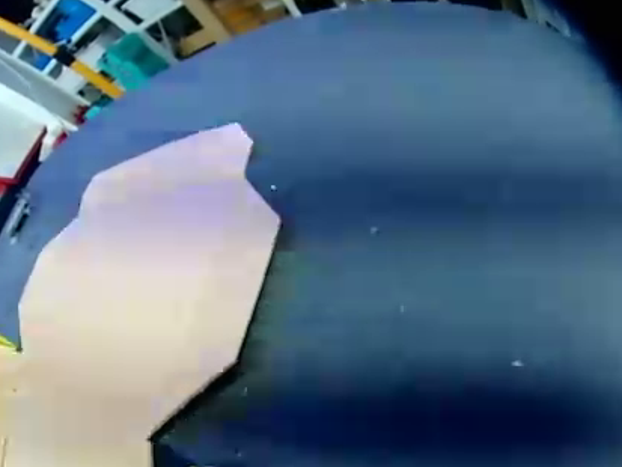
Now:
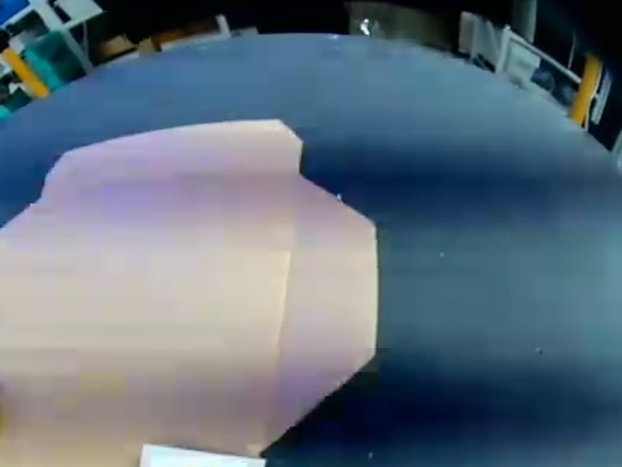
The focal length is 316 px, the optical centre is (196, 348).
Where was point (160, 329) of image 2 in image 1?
[121, 326]
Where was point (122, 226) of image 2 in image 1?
[116, 242]
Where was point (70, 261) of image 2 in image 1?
[85, 271]
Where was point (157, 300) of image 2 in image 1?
[123, 304]
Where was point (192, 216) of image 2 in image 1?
[156, 230]
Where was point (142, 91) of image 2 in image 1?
[160, 106]
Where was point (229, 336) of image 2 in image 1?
[156, 334]
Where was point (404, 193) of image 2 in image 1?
[348, 174]
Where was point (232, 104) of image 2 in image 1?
[217, 111]
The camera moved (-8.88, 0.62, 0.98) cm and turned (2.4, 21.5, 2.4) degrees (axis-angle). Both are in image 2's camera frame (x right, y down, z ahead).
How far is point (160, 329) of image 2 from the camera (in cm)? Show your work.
Match in image 1: (121, 326)
Lens distortion: small
Without the rotation = (121, 326) rotated by (-2.4, -21.5, -2.4) degrees = (-24, 343)
Disparity in x = -24 - 160 = -184 px
Pixels from centre = -24 - 196 = -220 px
Depth = (focal length * move right - pixels from centre * move ahead) / disparity = (316 * (-8.88) - (-220) * 0.98) / (-184) = (-2806.08 - (-215.6)) / (-184) = -2590.48 / (-184) = 14.1 cm
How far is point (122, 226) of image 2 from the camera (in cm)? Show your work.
Match in image 1: (116, 242)
Lens distortion: too large to triangulate
Estimated depth ≈ 16.3 cm
